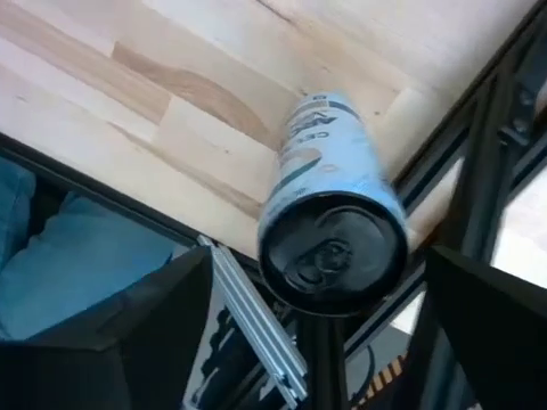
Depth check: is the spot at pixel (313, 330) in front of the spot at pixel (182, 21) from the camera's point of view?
nope
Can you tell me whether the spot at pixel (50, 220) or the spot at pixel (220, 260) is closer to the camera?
spot at pixel (220, 260)
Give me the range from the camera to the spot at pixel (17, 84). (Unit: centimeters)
27.7
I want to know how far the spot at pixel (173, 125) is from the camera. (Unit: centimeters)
28.1
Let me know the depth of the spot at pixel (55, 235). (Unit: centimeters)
58.8
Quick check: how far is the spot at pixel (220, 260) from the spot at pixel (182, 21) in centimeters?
18.5
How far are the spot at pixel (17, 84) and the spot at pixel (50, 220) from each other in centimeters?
39.1
